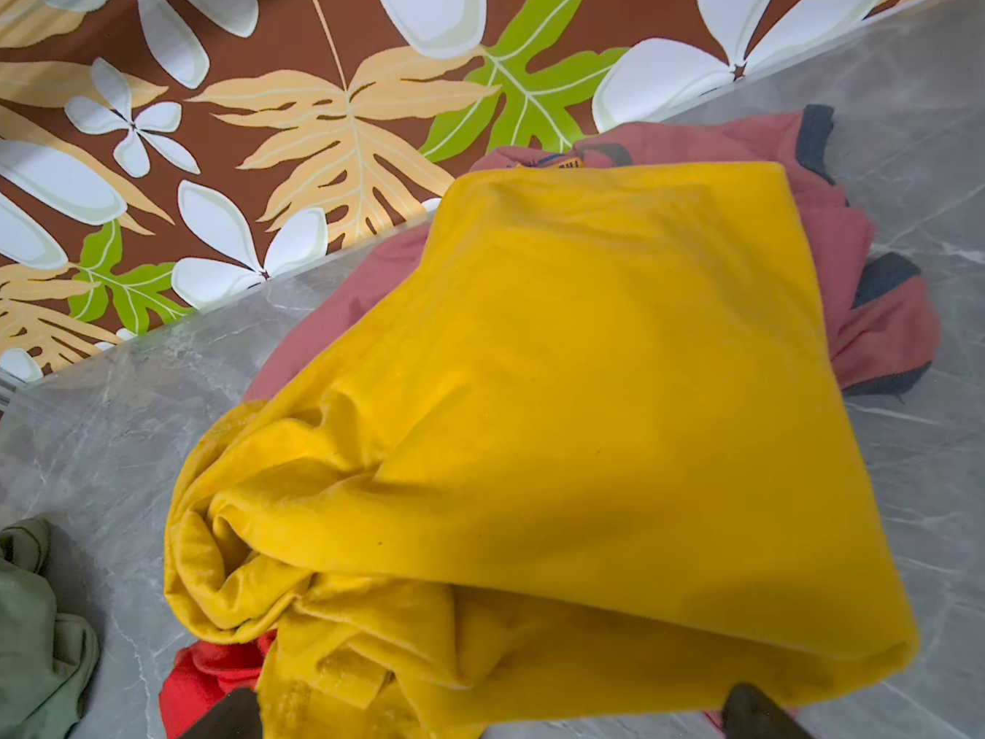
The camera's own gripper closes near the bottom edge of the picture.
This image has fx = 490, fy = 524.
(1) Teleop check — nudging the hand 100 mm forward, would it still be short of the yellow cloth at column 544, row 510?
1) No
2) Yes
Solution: 1
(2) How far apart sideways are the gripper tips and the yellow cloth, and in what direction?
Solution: right by 19 mm
